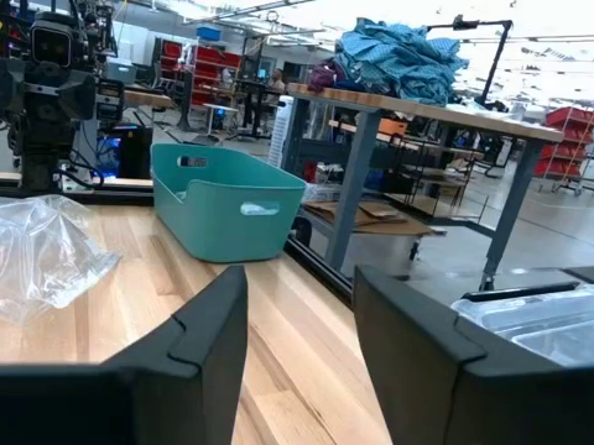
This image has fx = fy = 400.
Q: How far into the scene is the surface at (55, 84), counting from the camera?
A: 510 mm
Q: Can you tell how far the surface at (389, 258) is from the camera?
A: 2921 mm
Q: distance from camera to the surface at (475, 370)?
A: 59 mm
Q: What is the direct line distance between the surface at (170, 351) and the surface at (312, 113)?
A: 2453 mm
